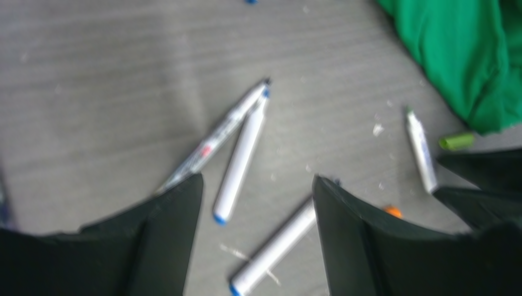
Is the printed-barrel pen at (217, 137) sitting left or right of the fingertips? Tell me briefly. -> Left, that's it.
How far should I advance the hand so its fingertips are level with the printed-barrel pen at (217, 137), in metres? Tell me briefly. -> Looks like 0.051 m.
